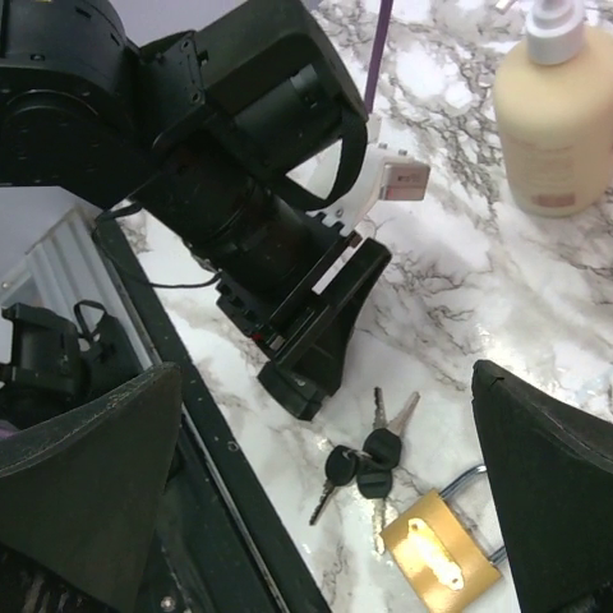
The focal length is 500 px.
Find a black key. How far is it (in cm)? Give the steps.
Pixel: (374, 482)
Edges: (356, 481), (392, 481)
Apparent span = 392 - 356 = 36 px
Real span ≈ 2.6 cm
Depth = focal length · real span / apparent span = 500 · 2.6 / 36 = 36.1 cm
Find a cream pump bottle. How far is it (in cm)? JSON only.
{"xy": [560, 95], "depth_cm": 28.3}
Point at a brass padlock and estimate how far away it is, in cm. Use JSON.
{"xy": [448, 571], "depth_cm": 31.4}
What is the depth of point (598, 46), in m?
0.277
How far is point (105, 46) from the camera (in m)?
0.197
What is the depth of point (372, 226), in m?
0.448
